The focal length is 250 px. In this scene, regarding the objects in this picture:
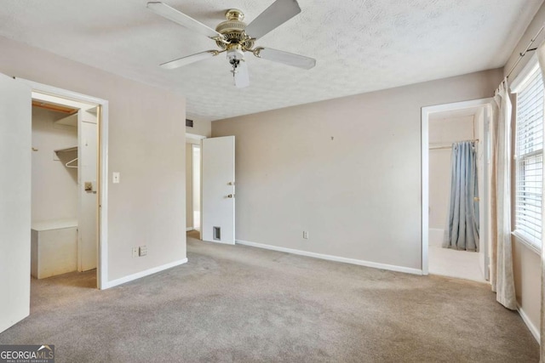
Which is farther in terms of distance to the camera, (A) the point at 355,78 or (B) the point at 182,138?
(B) the point at 182,138

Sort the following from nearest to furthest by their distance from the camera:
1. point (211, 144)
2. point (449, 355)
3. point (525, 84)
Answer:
point (449, 355) → point (525, 84) → point (211, 144)

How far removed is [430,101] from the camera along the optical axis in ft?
10.0

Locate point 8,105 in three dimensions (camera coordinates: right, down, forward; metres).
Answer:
(-2.04, -0.59, 1.97)

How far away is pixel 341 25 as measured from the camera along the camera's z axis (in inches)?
75.1

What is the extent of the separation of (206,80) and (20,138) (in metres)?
1.77

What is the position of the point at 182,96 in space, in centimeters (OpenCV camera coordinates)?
(-124, -118, 352)

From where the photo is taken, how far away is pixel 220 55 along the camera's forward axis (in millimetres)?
2371

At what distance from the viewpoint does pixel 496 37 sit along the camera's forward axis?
6.88 feet

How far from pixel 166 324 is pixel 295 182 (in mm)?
2617

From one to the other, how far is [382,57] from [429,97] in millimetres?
1064

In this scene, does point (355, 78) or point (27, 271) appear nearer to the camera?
point (27, 271)

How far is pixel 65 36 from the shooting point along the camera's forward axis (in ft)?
6.85

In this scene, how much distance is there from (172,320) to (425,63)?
3.37 meters

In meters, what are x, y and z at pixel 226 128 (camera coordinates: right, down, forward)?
(-0.87, -1.00, 4.83)

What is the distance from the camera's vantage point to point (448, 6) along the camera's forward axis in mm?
1710

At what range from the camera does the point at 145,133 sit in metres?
3.12

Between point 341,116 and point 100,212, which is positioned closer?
point 100,212

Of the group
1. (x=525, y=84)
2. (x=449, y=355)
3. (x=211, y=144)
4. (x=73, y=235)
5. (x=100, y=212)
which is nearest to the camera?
(x=449, y=355)

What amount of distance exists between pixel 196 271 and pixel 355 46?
306 centimetres

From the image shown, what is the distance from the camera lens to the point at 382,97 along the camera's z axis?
3.34 meters

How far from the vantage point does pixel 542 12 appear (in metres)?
1.70

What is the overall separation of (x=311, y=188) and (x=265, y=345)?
2.45 metres
